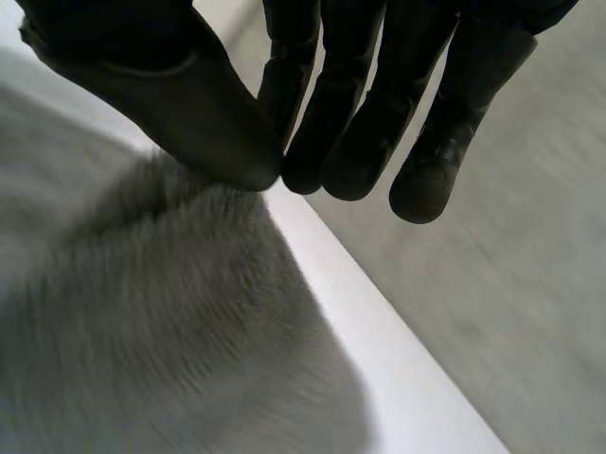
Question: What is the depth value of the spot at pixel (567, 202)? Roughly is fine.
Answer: Somewhere near 0.51 m.

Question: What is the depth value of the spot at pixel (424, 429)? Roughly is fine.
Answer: Somewhere near 0.42 m.

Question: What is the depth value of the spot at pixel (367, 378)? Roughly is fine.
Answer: Somewhere near 0.42 m.

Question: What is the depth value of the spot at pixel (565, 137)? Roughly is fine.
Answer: Somewhere near 0.52 m.

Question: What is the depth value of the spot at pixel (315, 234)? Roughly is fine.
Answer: Somewhere near 0.62 m.

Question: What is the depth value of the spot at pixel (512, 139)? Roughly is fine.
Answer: Somewhere near 0.55 m.

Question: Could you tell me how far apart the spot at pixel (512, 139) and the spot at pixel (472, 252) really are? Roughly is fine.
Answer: Best guess: 0.18 m.

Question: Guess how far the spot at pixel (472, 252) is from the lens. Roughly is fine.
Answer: I'd say 0.57 m.

